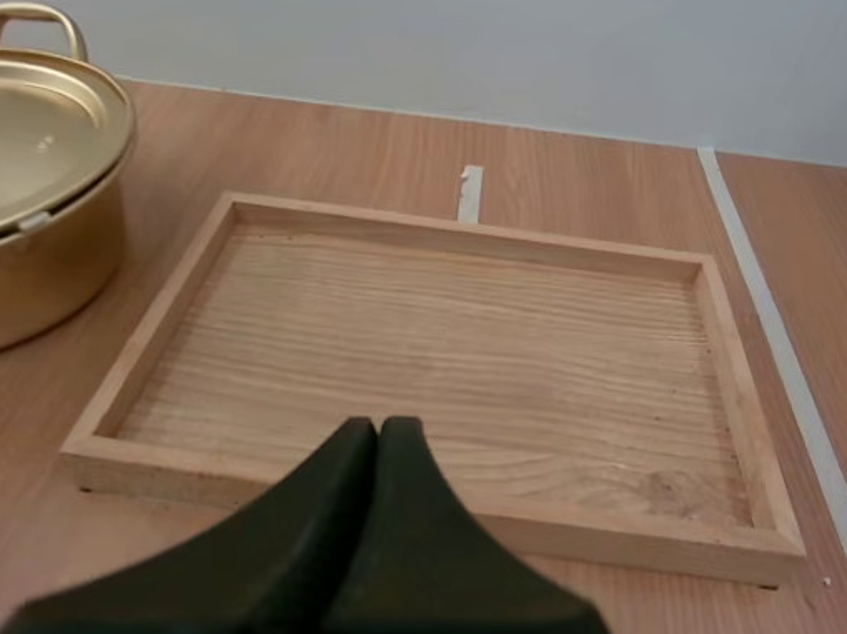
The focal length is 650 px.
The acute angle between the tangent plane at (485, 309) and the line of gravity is 90°.
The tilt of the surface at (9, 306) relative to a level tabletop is 79°.
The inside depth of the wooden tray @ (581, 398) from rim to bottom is 16 mm.
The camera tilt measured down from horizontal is 46°.
